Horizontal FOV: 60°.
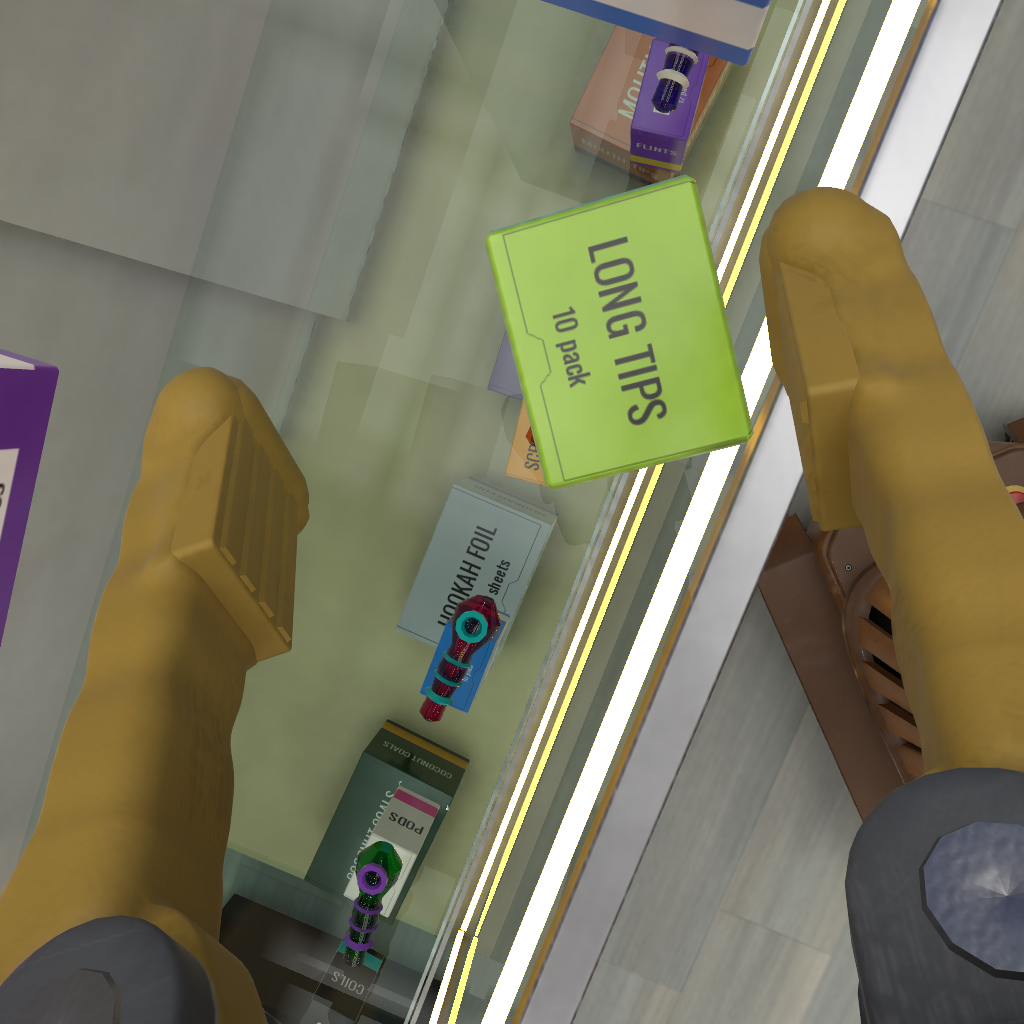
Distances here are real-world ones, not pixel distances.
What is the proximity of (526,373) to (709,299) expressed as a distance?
0.036 meters

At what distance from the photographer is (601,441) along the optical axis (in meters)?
0.168

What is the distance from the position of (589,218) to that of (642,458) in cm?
4.5

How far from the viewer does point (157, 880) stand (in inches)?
3.16

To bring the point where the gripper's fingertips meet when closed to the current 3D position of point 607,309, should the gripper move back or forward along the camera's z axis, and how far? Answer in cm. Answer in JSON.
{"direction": "forward", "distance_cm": 3.0}

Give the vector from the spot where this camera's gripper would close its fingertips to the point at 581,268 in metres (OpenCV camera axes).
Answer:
(0.013, -0.024, 0.030)

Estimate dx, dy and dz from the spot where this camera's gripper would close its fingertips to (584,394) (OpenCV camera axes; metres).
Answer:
(0.014, -0.001, 0.033)

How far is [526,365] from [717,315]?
36 mm

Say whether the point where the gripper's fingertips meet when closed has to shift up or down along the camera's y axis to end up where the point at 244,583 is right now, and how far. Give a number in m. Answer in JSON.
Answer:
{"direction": "down", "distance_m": 0.030}

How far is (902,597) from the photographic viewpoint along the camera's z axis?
76mm

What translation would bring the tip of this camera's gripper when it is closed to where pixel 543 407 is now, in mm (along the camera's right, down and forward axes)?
(6, 1, 34)

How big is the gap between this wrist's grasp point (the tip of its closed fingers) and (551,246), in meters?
0.042

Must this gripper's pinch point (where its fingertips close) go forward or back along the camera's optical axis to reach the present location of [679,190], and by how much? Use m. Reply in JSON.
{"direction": "forward", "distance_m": 0.026}

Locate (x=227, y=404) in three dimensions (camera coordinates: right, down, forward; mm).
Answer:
(-41, -15, 127)

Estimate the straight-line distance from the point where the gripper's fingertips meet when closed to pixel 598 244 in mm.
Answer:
43

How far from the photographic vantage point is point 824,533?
1.119m

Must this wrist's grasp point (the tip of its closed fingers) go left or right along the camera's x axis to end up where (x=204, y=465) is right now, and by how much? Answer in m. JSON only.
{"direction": "left", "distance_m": 0.041}

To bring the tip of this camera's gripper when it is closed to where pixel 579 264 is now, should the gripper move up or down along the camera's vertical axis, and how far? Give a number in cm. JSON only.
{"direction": "up", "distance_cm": 2.5}

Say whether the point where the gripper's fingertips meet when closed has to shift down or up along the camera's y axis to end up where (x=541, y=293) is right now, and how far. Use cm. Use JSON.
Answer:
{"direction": "up", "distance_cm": 2.0}

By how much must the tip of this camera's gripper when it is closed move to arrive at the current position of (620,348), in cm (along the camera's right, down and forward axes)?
(2.0, -0.9, 3.1)
